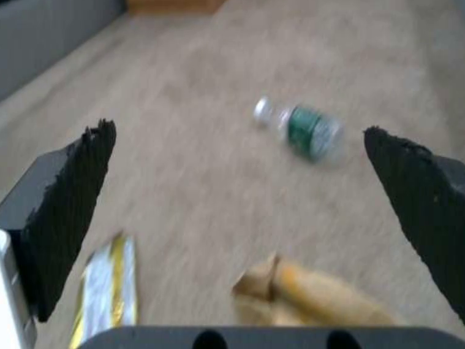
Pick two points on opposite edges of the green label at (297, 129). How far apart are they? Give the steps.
Physical span ≈ 4.3 cm
Opposite edges: (288, 128), (312, 133)
Span in the image = √((312 − 288)² + (133 − 128)²) = 25 px
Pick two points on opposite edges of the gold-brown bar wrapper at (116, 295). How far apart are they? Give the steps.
Physical span ≈ 7.4 cm
Opposite edges: (79, 289), (137, 299)
Span in the image = √((137 − 79)² + (299 − 289)²) = 59 px
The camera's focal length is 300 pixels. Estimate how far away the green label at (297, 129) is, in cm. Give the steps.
Depth = focal length × physical span / span in the image = 300 × 4.3 / 25 = 51.6 cm
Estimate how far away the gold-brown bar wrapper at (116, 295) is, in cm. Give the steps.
Depth = focal length × physical span / span in the image = 300 × 7.4 / 59 = 37.6 cm
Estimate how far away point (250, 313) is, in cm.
30.3
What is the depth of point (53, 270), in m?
0.078
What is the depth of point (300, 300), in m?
0.304
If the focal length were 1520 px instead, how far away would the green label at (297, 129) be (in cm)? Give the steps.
Depth = focal length × physical span / span in the image = 1520 × 4.3 / 25 = 261.4 cm
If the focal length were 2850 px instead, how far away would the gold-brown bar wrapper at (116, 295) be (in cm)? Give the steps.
Depth = focal length × physical span / span in the image = 2850 × 7.4 / 59 = 357.5 cm
